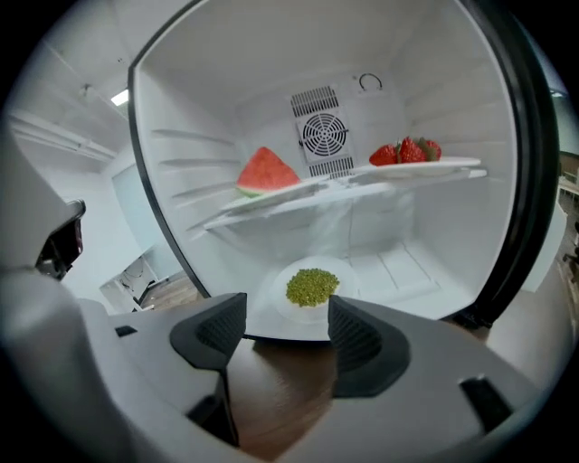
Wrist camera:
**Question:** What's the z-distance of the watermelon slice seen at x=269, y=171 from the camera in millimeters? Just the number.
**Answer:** 163

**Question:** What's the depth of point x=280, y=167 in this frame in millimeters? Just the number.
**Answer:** 171

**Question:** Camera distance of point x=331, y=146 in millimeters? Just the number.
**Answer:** 231

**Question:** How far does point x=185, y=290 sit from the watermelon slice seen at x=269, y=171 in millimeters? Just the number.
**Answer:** 2587

